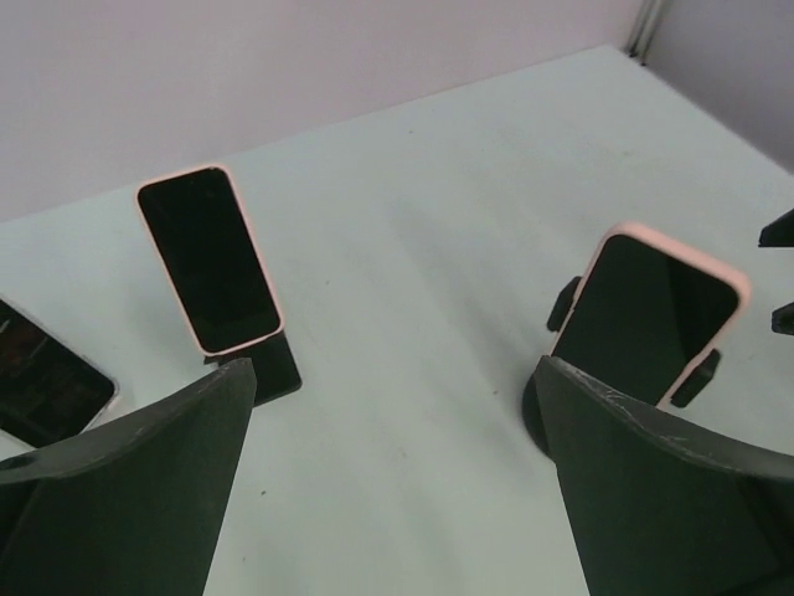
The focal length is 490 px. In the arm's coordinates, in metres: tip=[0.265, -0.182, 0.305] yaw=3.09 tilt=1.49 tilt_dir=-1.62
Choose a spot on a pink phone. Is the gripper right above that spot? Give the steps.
Pink phone: at (658, 301)
Spot straight below the gripper: (401, 534)
Gap right in the picture ≈ 0.137 m
Gap up in the picture ≈ 0.076 m
Picture right, in the arm's axes = (cos(yaw), sin(yaw)) = (cos(3.09), sin(3.09)) = (-0.999, 0.052)
Picture up, in the arm's axes = (-sin(yaw), cos(yaw)) = (-0.052, -0.999)
Move = gap right · picture right + gap up · picture up = 0.137 · (-0.999, 0.052) + 0.076 · (-0.052, -0.999) = (-0.141, -0.069) m
New position = tip + move = (0.265, -0.182) + (-0.141, -0.069) = (0.124, -0.251) m
Length of the move = √((-0.141)² + (-0.069)²) = 0.157 m
Lined up (within 0.02 m)? 0.157 ≥ 0.02, so no
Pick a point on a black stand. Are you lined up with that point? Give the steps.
Black stand: at (271, 356)
Spot straight below the gripper: (401, 534)
Gap right in the picture ≈ -0.128 m
Gap up in the picture ≈ 0.161 m
Picture right, in the arm's axes = (cos(yaw), sin(yaw)) = (cos(3.09), sin(3.09)) = (-0.999, 0.052)
Picture up, in the arm's axes = (-sin(yaw), cos(yaw)) = (-0.052, -0.999)
Move = gap right · picture right + gap up · picture up = -0.128 · (-0.999, 0.052) + 0.161 · (-0.052, -0.999) = (0.120, -0.167) m
New position = tip + move = (0.265, -0.182) + (0.120, -0.167) = (0.385, -0.349) m
Length of the move = √(0.120² + (-0.167)²) = 0.206 m
Lined up (within 0.02 m)? 0.206 ≥ 0.02, so no
